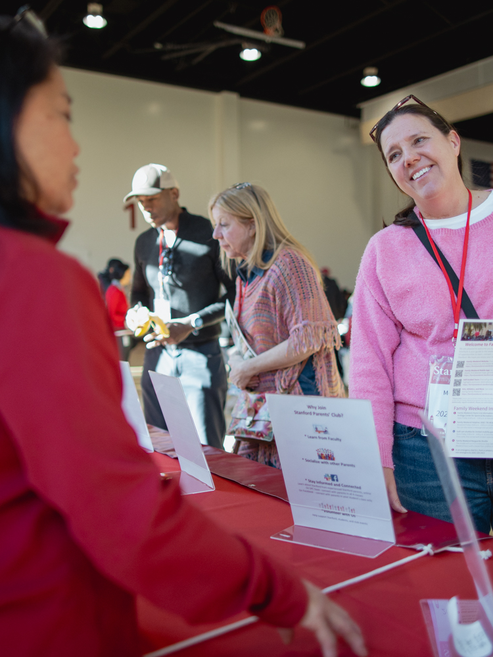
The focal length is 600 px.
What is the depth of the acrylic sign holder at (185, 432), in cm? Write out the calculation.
Edge pixels: (166, 375), (199, 492)
Actual size ≈ 30.5 cm
Size in the image = sqrt((199 - 166)^2 + (492 - 375)^2) = 122 px
Distance from the camera = focal length * actual size / size in the image = 600 * 30.5 / 122 = 150.0 cm
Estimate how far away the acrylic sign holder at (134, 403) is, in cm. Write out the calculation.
Edge pixels: (121, 361), (147, 451)
Actual size ≈ 25.7 cm
Size in the image = sqrt((147 - 121)^2 + (451 - 361)^2) = 94 px
Distance from the camera = focal length * actual size / size in the image = 600 * 25.7 / 94 = 164.0 cm
